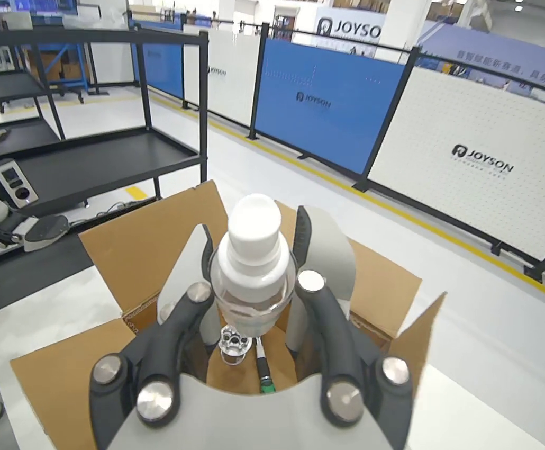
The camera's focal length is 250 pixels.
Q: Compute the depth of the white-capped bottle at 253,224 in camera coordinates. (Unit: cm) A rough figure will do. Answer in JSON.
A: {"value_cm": 8}
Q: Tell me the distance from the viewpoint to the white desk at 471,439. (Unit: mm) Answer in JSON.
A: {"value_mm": 419}
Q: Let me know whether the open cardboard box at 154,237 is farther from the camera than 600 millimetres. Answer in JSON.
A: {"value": false}
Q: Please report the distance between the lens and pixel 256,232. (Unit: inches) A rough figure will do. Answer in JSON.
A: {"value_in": 3}
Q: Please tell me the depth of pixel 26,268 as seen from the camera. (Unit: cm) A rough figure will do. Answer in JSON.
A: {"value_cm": 81}
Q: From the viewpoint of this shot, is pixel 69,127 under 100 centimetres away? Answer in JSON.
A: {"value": false}
